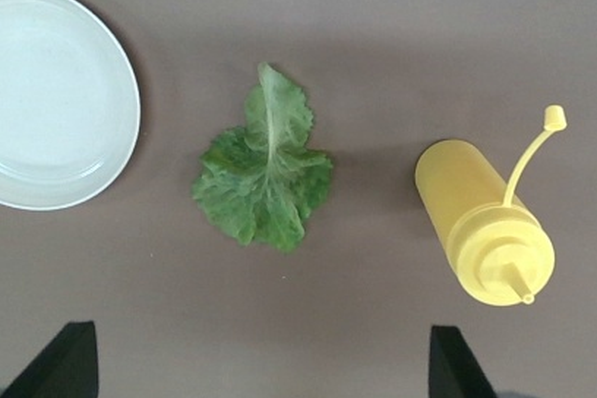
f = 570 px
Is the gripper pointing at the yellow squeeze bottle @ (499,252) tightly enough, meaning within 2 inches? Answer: no
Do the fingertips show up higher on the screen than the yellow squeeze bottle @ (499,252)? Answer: No.
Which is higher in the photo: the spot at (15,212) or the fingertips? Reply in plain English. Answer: In the photo, the spot at (15,212) appears higher than the fingertips.
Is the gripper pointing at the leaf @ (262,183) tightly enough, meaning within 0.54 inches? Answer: no
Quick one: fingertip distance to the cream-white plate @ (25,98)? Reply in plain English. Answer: 16.2 inches from the fingertips.
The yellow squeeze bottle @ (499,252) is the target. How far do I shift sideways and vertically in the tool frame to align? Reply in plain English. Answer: Shift 5.1 inches right and 1.3 inches down.
